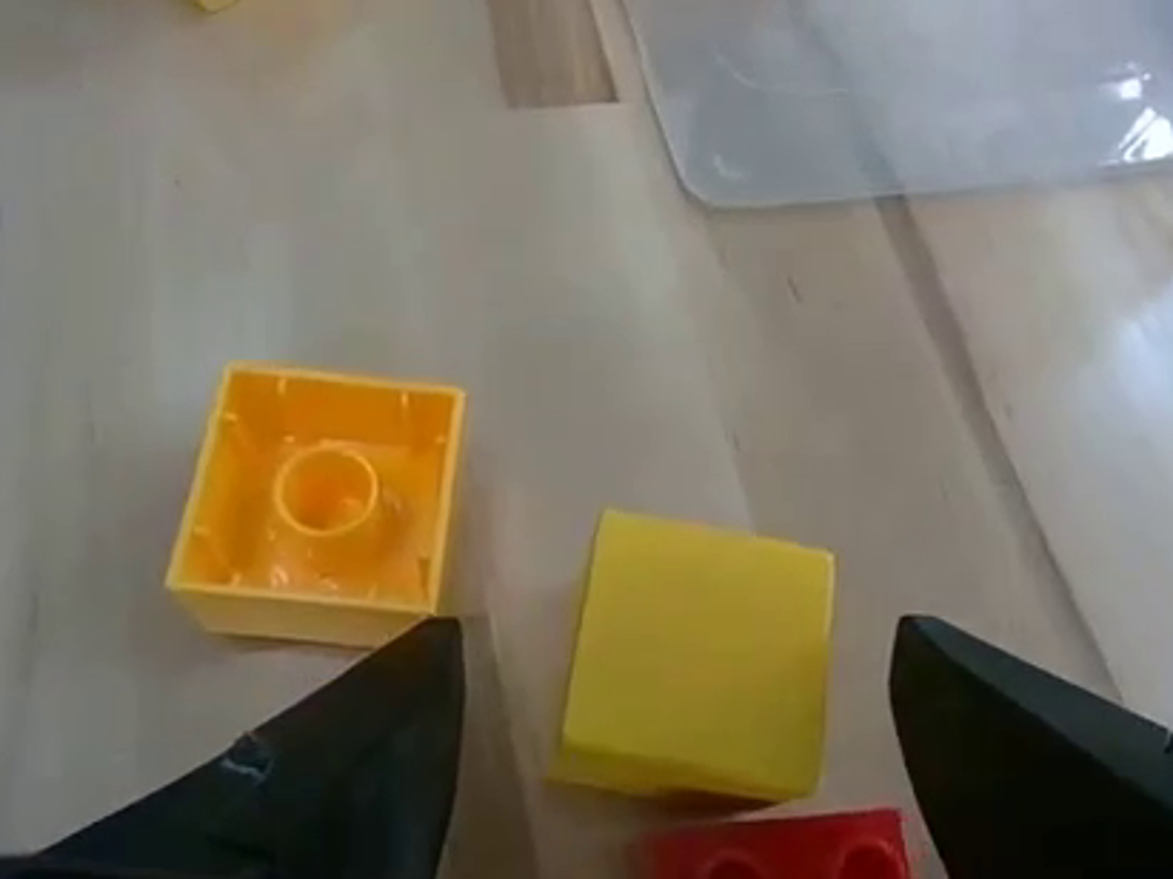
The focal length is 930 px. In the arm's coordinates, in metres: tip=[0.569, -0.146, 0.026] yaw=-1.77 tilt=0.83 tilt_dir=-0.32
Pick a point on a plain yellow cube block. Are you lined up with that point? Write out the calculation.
Plain yellow cube block: pixel (700, 654)
Going straight down, the gripper lands at: (702, 667)
Error right in the picture ≈ 0.000 m
Error up in the picture ≈ 0.001 m
Picture right, in the arm's axes = (cos(yaw), sin(yaw)) = (cos(-1.77), sin(-1.77)) = (-0.198, -0.980)
Picture up, in the arm's axes = (-sin(yaw), cos(yaw)) = (0.980, -0.198)
Move = error right × picture right + error up × picture up = 0.000 × (-0.198, -0.980) + 0.001 × (0.980, -0.198) = (0.001, 0.000) m
New position = tip + move = (0.569, -0.146) + (0.001, 0.000) = (0.570, -0.146) m
Distance to move = √(0.001² + 0.000²) = 0.001 m
Lined up (within 0.02 m)? 0.001 < 0.02, so yes
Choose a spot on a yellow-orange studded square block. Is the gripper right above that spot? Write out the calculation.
Yellow-orange studded square block: pixel (309, 498)
Going straight down, the gripper lands at: (702, 667)
Error right in the picture ≈ -0.049 m
Error up in the picture ≈ 0.022 m
Picture right, in the arm's axes = (cos(yaw), sin(yaw)) = (cos(-1.77), sin(-1.77)) = (-0.198, -0.980)
Picture up, in the arm's axes = (-sin(yaw), cos(yaw)) = (0.980, -0.198)
Move = error right × picture right + error up × picture up = -0.049 × (-0.198, -0.980) + 0.022 × (0.980, -0.198) = (0.031, 0.044) m
New position = tip + move = (0.569, -0.146) + (0.031, 0.044) = (0.600, -0.102) m
Distance to move = √(0.031² + 0.044²) = 0.054 m
Lined up (within 0.02 m)? 0.054 ≥ 0.02, so no
